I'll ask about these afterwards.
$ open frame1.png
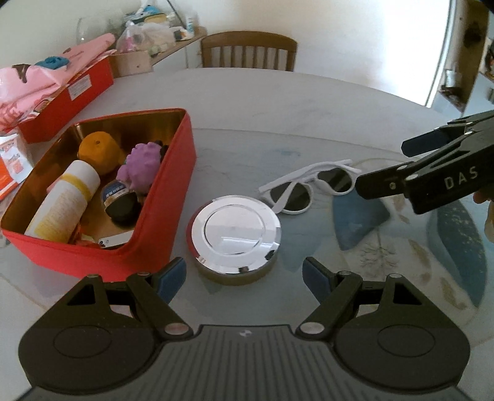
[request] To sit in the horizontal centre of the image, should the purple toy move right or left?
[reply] right
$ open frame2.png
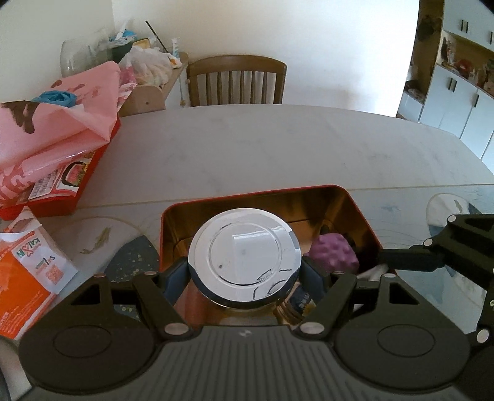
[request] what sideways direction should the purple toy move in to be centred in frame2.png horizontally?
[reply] left
